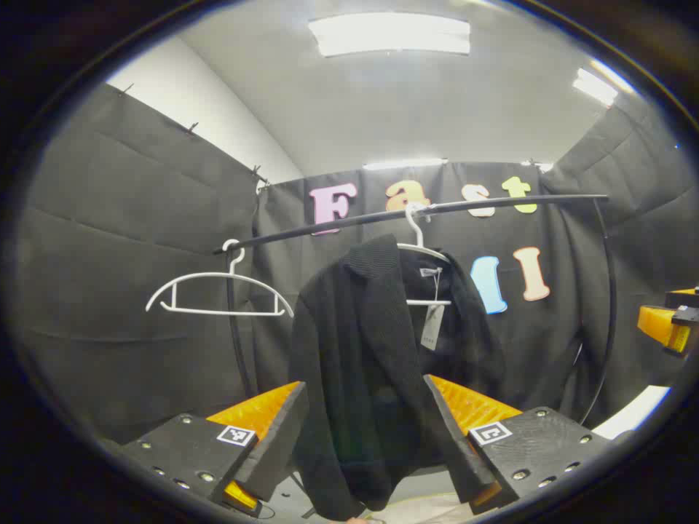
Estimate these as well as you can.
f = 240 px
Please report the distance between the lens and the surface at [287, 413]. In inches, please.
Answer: Estimated at 3.7 inches.
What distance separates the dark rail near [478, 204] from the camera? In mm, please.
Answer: 383 millimeters or so.
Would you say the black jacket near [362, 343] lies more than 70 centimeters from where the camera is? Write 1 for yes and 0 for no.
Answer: 0
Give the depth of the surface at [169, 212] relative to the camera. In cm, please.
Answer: Around 74.6 centimeters.
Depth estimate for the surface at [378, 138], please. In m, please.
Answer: 2.483 meters or so.
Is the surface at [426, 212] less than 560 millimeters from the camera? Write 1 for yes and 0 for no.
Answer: 1
